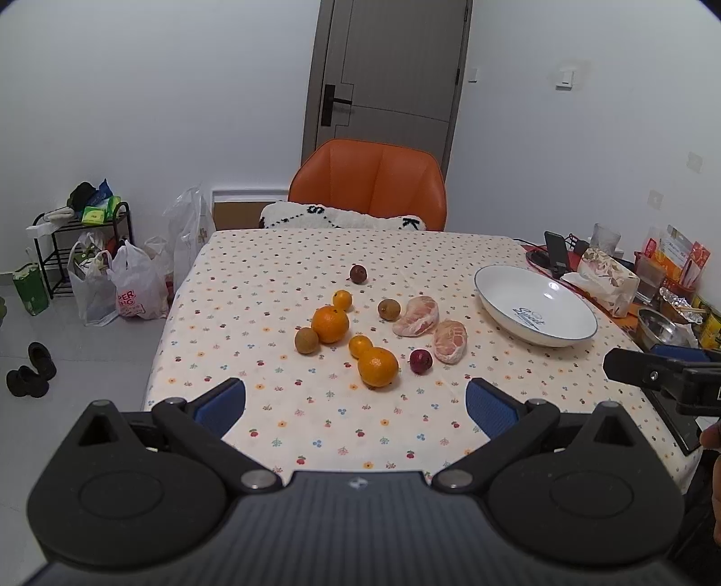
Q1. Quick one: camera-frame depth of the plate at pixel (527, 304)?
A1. 19.0 inches.

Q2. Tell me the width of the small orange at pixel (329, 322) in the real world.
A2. 1.5 inches.

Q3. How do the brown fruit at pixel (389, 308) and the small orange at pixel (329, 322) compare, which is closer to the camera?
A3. The small orange.

